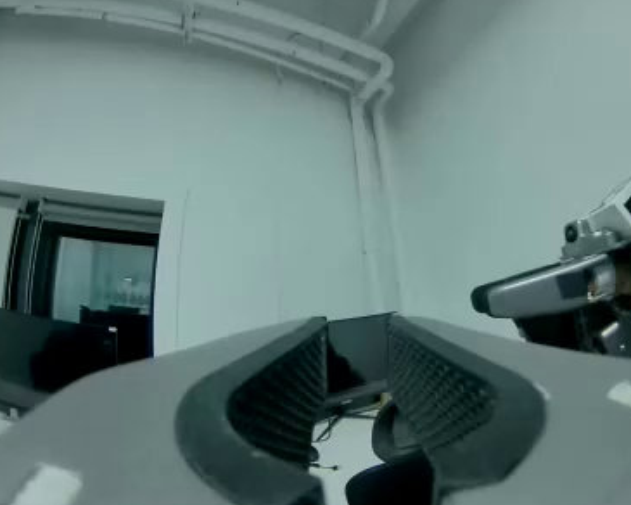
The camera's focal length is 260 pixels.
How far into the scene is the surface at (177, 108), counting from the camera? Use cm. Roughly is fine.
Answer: Depth: 129 cm.
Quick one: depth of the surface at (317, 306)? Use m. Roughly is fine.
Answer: 1.40 m or so.
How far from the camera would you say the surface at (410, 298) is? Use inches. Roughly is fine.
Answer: 59 in, roughly.
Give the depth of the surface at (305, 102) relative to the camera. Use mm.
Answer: That's 1630 mm.
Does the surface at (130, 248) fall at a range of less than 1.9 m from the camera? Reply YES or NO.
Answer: YES
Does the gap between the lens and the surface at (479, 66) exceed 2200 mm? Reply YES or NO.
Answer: NO
